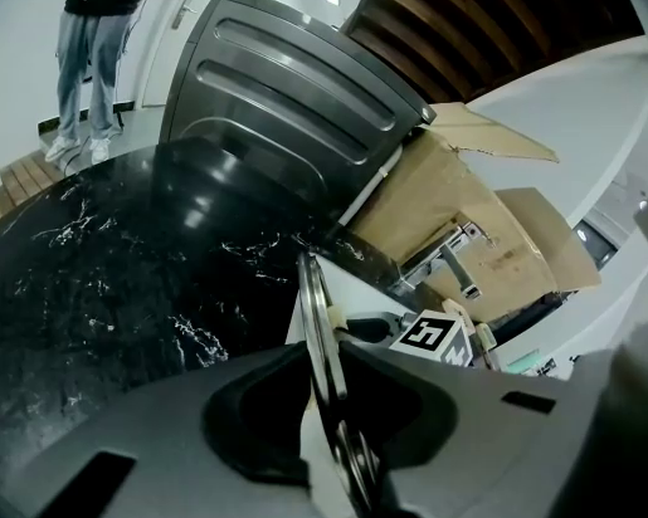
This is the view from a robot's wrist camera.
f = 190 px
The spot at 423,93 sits 1360 mm from the camera.
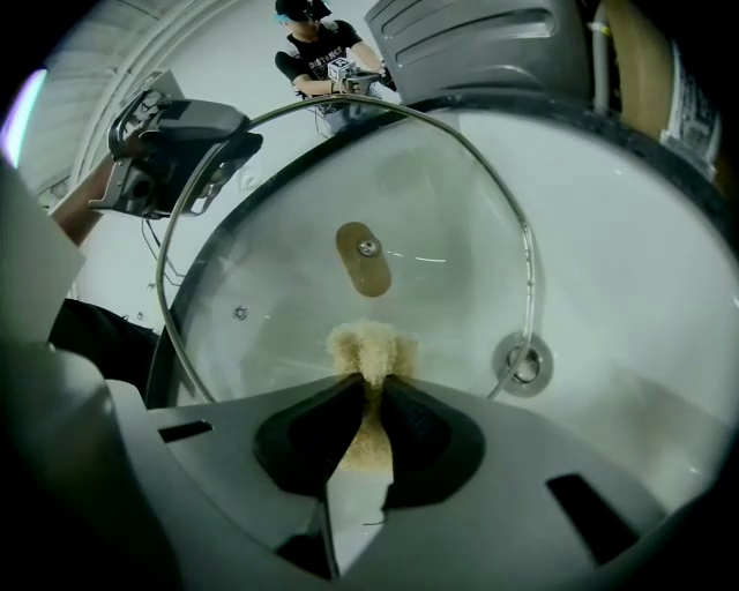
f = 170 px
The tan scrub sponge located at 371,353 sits 106 mm from the camera.
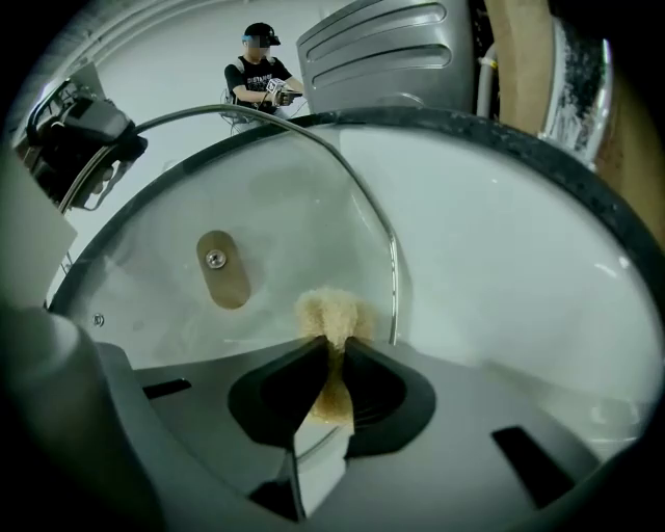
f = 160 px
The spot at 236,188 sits 141 mm from the camera.
